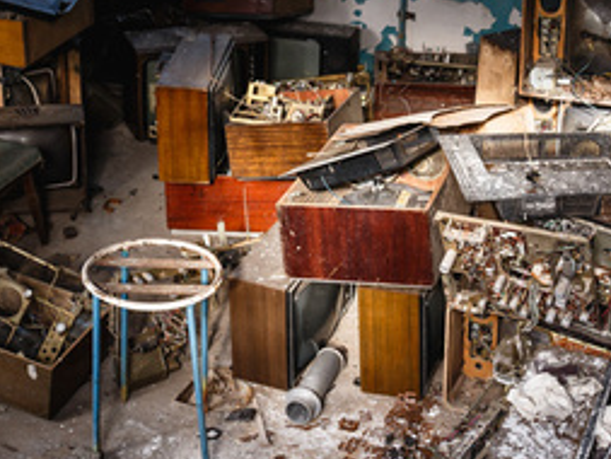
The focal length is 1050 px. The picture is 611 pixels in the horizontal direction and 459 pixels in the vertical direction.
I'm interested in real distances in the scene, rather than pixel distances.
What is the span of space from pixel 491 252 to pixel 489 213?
0.33 m

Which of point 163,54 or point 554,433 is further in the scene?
point 163,54

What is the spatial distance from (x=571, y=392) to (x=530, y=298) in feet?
1.98

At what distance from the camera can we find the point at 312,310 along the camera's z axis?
5718 millimetres

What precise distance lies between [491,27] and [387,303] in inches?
151

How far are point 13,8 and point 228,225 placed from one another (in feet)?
6.61

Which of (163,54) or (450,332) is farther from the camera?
(163,54)

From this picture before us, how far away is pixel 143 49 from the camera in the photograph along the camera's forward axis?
7770mm

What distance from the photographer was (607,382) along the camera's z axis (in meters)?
4.55

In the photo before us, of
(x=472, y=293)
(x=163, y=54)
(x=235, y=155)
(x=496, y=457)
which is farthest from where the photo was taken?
(x=163, y=54)

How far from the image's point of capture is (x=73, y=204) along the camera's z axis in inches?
286

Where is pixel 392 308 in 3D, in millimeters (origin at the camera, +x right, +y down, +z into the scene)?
(435, 379, 5266)

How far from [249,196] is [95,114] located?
7.53 feet

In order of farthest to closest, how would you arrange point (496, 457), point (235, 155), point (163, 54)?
point (163, 54) → point (235, 155) → point (496, 457)

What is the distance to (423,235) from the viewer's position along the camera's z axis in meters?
4.91

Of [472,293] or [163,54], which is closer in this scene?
[472,293]

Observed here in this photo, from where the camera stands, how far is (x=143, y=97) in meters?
7.97

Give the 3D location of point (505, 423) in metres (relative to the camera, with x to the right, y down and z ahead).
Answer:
(0.82, 0.78, 4.38)

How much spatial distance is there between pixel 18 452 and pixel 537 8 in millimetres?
3588

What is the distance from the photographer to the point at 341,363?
5636 millimetres

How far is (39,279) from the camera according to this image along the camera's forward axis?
6.01 m

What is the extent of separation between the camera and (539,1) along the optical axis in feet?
19.0

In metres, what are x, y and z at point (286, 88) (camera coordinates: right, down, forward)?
(-0.13, -0.94, 6.89)
